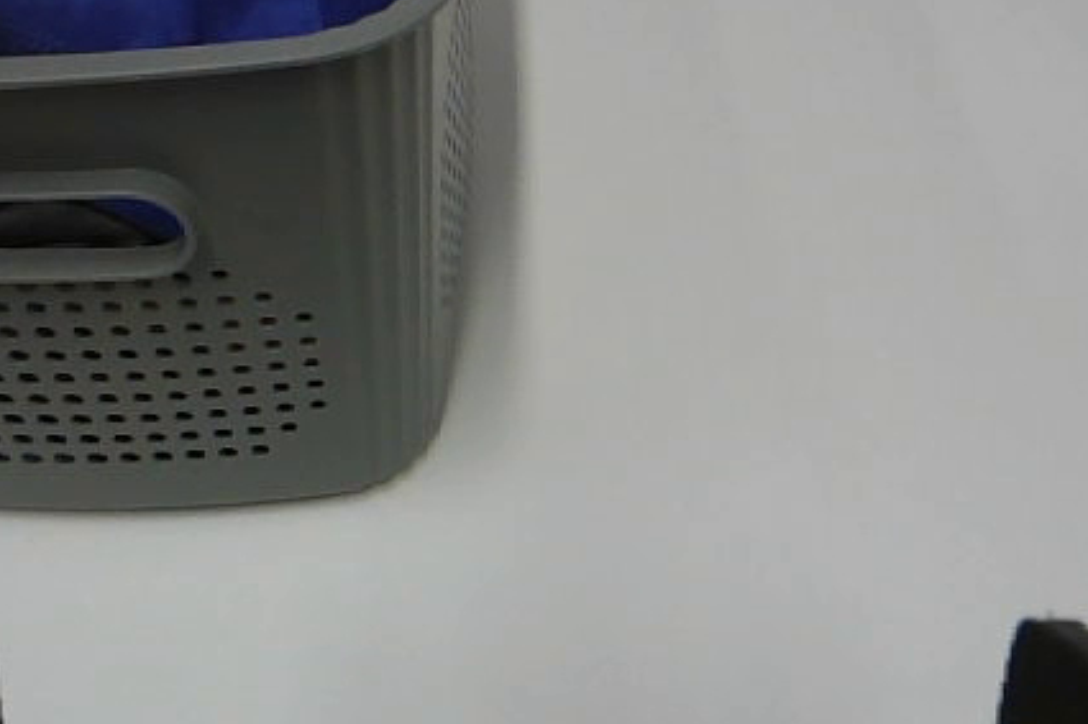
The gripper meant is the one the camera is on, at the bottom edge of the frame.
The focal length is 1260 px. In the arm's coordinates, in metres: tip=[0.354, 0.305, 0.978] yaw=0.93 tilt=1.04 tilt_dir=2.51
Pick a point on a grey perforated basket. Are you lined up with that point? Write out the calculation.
Grey perforated basket: at (124, 351)
Where the gripper would land if lowered vertically: below the image
Offset right in the image ~ -0.104 m
Offset up in the image ~ 0.181 m
Image right, in the arm's axes = (cos(yaw), sin(yaw)) = (cos(0.93), sin(0.93)) = (0.598, 0.802)
Image up, in the arm's axes = (-sin(yaw), cos(yaw)) = (-0.802, 0.598)
Move = offset right * image right + offset up * image up = -0.104 * (0.598, 0.802) + 0.181 * (-0.802, 0.598) = (-0.207, 0.025) m
Target = tip + move = (0.354, 0.305) + (-0.207, 0.025) = (0.147, 0.330) m
Length of the move = sqrt((-0.207)**2 + 0.025**2) = 0.209 m
Lined up (within 0.02 m)? 0.209 >= 0.02, so no
